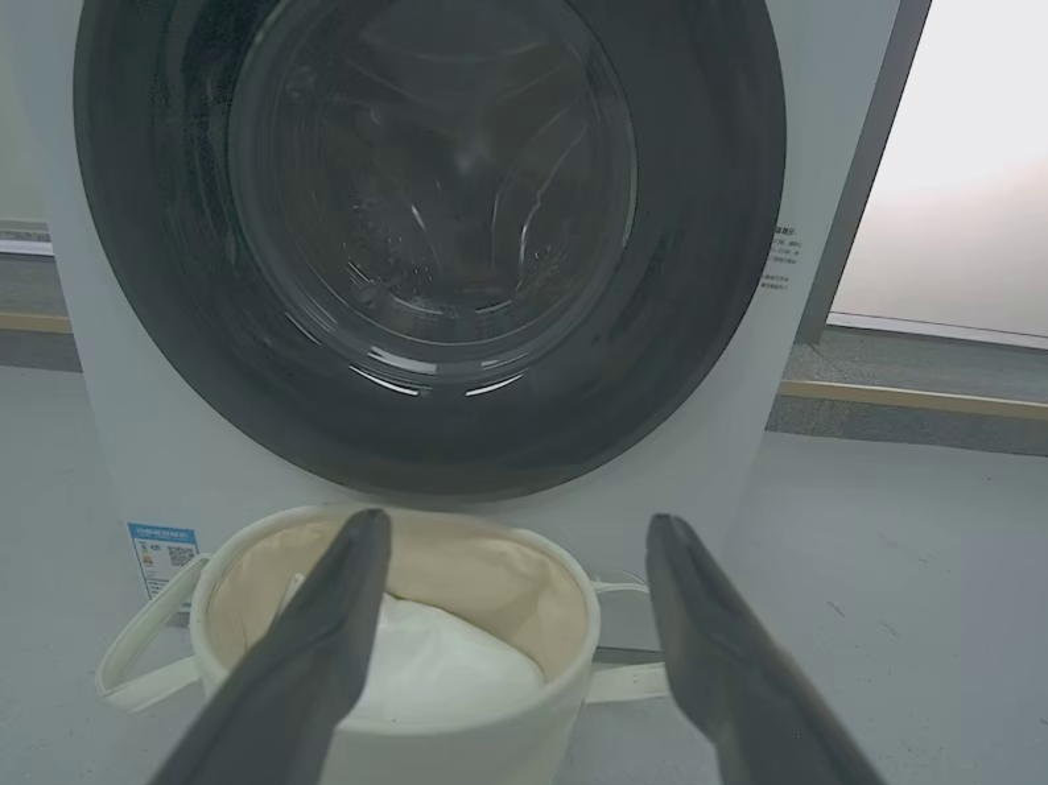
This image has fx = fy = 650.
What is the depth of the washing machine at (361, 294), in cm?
52.4
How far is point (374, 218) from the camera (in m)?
0.546
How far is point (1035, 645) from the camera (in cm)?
85.8
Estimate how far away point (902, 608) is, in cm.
89.7
